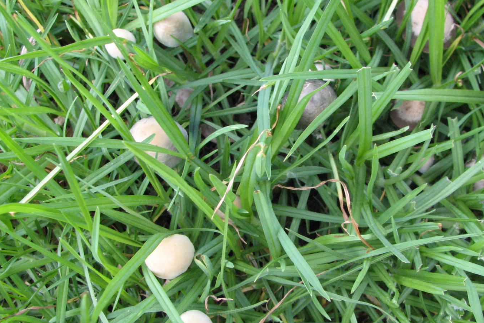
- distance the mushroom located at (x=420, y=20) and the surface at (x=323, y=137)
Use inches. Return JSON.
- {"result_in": 2.6}
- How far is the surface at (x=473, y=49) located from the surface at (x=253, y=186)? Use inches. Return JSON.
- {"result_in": 5.1}
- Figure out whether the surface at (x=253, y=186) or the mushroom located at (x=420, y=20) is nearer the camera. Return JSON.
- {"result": "surface at (x=253, y=186)"}
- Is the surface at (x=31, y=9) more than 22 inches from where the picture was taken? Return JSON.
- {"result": false}
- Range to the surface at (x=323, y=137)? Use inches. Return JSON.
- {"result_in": 10.0}
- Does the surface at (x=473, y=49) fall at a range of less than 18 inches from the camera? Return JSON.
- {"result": true}
